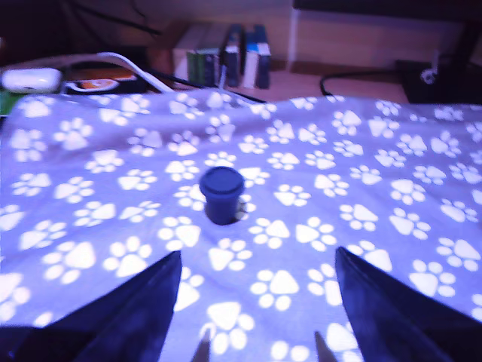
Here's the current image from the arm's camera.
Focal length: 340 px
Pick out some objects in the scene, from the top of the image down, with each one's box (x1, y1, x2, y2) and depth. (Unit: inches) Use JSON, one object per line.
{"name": "black cable", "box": [66, 0, 161, 35], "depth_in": 19.8}
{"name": "black cable", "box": [67, 2, 110, 48], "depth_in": 20.1}
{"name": "white cable", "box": [286, 8, 300, 71], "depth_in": 21.9}
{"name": "book", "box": [147, 20, 189, 75], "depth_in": 17.9}
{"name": "book", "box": [197, 23, 230, 87], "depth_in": 18.1}
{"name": "book", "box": [172, 23, 209, 81], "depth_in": 19.2}
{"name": "book", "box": [223, 24, 246, 87], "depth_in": 18.5}
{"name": "book", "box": [255, 25, 271, 89], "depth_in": 19.4}
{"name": "book", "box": [243, 32, 259, 88], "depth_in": 18.9}
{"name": "white cable", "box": [420, 50, 440, 84], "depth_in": 19.7}
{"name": "book", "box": [186, 51, 199, 84], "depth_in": 18.2}
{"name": "white cable", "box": [97, 52, 174, 93], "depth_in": 17.4}
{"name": "black cable", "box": [145, 69, 266, 103], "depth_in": 18.2}
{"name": "black cable", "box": [319, 70, 398, 97], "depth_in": 21.0}
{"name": "paw print blanket", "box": [0, 90, 482, 362], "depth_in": 12.1}
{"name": "dark blue jar", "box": [200, 167, 245, 225], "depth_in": 10.1}

